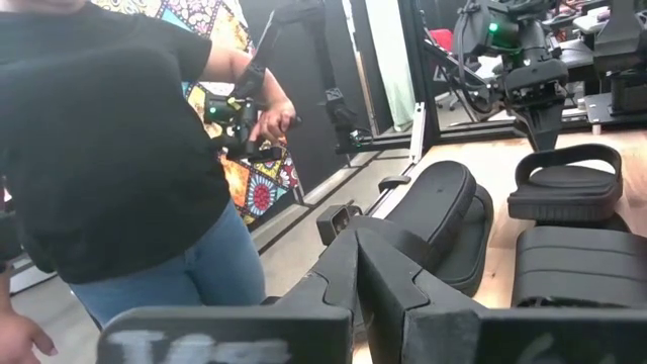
**Question:** From the camera's view, which side of the strap at <587, 152>, right or left, is farther from the gripper?
[A] right
[B] left
**Answer:** A

**Question:** Suppose someone stood far beyond both objects, looking straight back toward the camera. Which would be nearer to them, the black slide at <601, 273> or the strap at <587, 152>?
[A] the black slide
[B] the strap
**Answer:** B

**Question:** Reading the image from its top edge downward, does the black slide at <601, 273> come before the strap at <587, 152>?
[A] no
[B] yes
**Answer:** A

**Question:** Which way should the camera pan to bring the black slide at <601, 273> to the middle of the frame: left or right?
[A] right
[B] left
**Answer:** A

